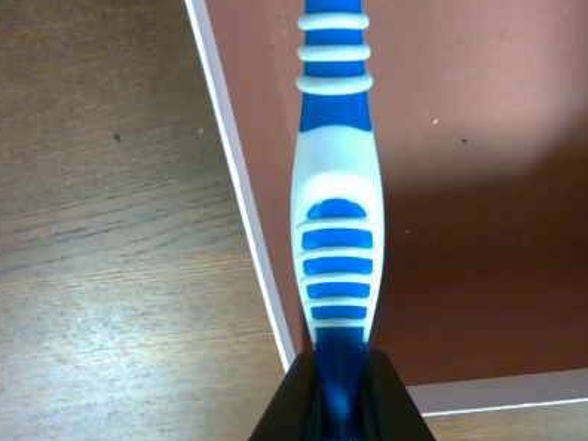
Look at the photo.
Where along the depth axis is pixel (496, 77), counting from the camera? 202 millimeters
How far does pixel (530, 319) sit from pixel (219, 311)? 164 millimeters
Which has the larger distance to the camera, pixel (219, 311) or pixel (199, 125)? pixel (219, 311)
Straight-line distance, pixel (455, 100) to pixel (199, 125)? 118 millimeters
